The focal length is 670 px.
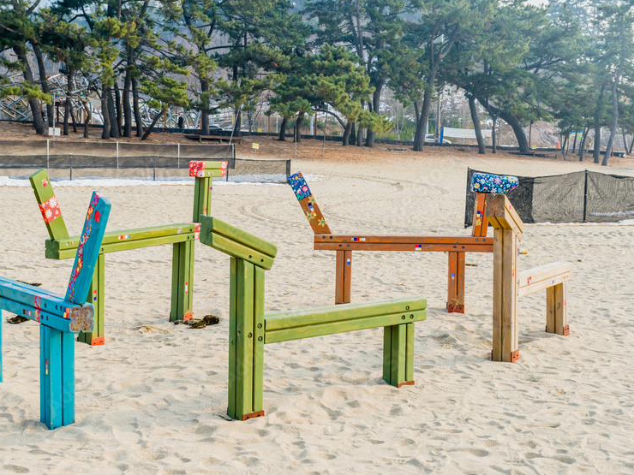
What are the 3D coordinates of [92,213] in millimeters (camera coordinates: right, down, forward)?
(-1110, -119, 3313)

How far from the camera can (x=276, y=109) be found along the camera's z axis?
38.2 m

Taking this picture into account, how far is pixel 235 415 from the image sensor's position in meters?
3.96

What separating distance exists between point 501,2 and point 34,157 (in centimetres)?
4027

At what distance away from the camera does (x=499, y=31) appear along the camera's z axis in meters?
48.7

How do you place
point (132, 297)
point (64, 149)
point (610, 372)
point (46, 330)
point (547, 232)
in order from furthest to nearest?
1. point (64, 149)
2. point (547, 232)
3. point (132, 297)
4. point (610, 372)
5. point (46, 330)

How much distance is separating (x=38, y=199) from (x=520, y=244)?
31.9ft

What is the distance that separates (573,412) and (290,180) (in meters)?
3.63

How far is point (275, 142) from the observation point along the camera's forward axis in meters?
44.4

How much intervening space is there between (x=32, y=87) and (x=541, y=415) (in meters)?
34.2

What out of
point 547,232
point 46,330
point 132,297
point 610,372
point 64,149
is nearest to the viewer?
point 46,330

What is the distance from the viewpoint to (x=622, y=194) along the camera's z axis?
17.3 meters

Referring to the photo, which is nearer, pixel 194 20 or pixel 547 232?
pixel 547 232

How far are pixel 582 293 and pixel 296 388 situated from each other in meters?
4.87

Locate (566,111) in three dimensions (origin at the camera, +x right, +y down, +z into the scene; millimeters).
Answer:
(18803, -9487, 50536)

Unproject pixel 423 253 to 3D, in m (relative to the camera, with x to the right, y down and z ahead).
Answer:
(1.68, 0.26, 10.60)

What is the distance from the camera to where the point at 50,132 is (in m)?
35.4

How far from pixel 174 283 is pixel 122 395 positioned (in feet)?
6.42

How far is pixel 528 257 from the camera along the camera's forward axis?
10833 mm

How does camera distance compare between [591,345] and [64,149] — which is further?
[64,149]

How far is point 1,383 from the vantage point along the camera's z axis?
4.37 meters

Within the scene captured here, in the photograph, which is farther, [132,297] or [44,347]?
[132,297]

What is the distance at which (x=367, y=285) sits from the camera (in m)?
8.29
